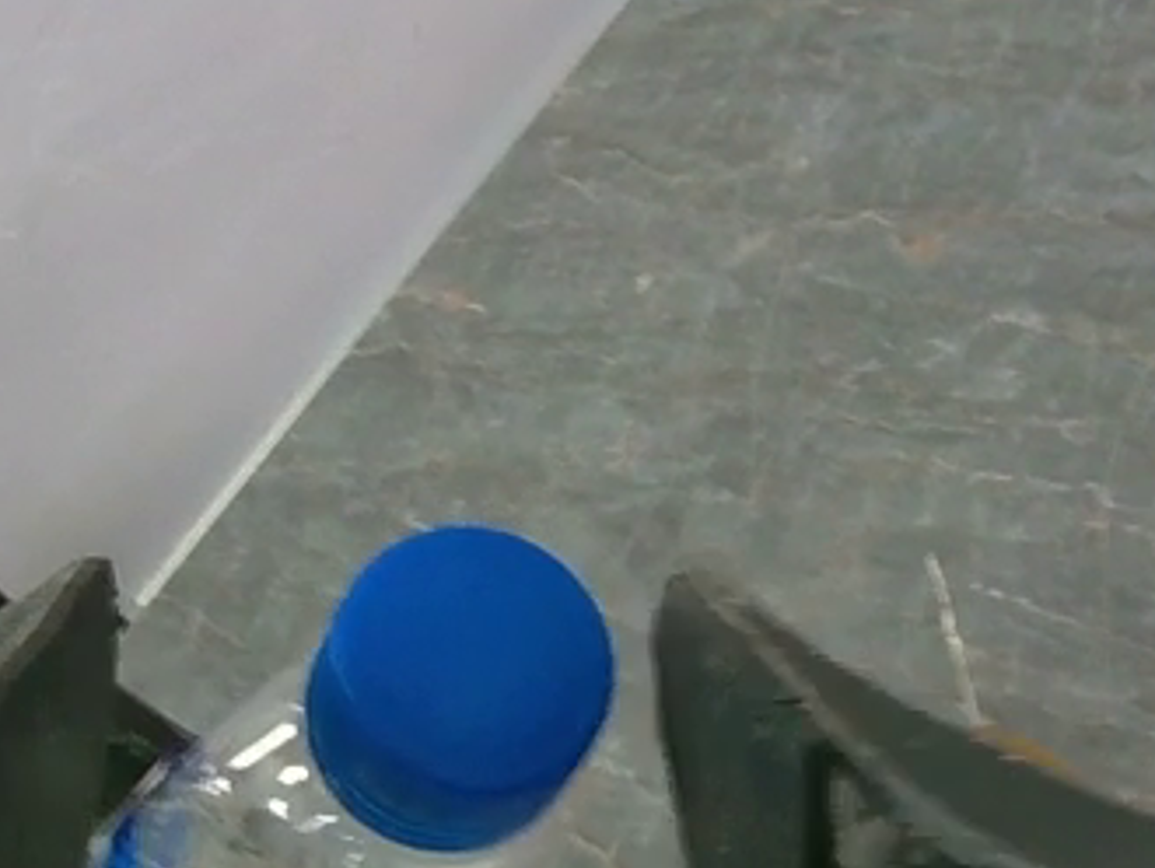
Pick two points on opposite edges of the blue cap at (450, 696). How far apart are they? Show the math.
Physical size ≈ 3.2 cm
Edges: (365, 824), (546, 553)
Size in pixels = √((546 − 365)² + (824 − 553)²) = 326 px
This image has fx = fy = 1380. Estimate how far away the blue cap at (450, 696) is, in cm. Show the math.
Depth = focal length × physical size ÷ size in pixels = 1380 × 3.2 ÷ 326 = 13.5 cm
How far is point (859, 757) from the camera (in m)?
0.092
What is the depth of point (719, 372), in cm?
56.1
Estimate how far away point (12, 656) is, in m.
0.116
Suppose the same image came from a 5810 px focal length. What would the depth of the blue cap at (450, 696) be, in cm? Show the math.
Depth = focal length × physical size ÷ size in pixels = 5810 × 3.2 ÷ 326 = 57.0 cm
